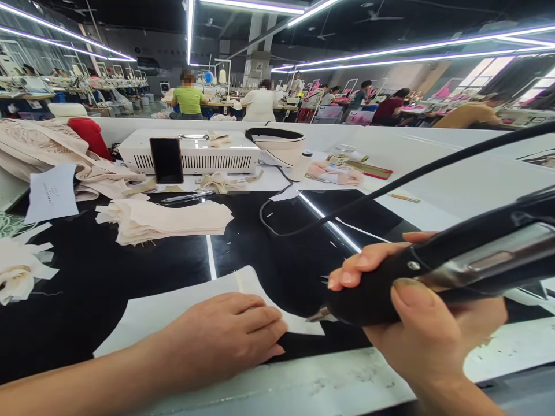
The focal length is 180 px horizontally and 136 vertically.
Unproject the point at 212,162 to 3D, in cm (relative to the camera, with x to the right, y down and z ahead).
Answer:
(-18.9, -18.2, 50.2)

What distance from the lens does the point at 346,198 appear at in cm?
68.8

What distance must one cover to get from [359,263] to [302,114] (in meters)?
6.584

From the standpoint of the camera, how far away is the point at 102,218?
0.877ft

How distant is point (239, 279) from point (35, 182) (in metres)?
0.484

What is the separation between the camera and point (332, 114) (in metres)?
5.115

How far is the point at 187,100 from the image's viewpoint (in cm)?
192.9

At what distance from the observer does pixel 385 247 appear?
6.44 inches

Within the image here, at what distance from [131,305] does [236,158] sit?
501 mm

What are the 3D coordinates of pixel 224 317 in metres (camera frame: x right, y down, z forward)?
(-0.051, 0.144, 0.170)

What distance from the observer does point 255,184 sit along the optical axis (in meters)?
0.527

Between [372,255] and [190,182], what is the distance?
0.469 m

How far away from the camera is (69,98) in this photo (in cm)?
218.7

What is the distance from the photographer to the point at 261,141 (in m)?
0.602

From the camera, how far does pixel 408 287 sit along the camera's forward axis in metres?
0.122

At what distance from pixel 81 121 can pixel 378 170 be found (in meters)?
1.029

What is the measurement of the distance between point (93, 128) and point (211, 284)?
0.617 meters

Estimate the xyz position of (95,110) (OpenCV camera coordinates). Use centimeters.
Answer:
(-320.6, -237.2, 242.5)
